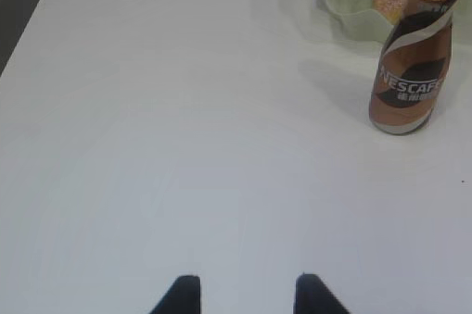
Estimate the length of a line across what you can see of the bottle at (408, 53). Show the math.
True size ≈ 5.4 cm
Edge pixels: (384, 48), (449, 62)
Apparent size = √((449 - 384)² + (62 - 48)²) = 66 px
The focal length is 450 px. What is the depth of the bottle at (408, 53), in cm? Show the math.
Distance = focal length × true size / apparent size = 450 × 5.4 / 66 = 36.8 cm
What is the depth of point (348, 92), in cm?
48.3
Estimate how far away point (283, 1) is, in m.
0.593
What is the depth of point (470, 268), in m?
0.355
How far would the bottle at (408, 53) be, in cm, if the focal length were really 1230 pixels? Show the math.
Distance = focal length × true size / apparent size = 1230 × 5.4 / 66 = 100.6 cm
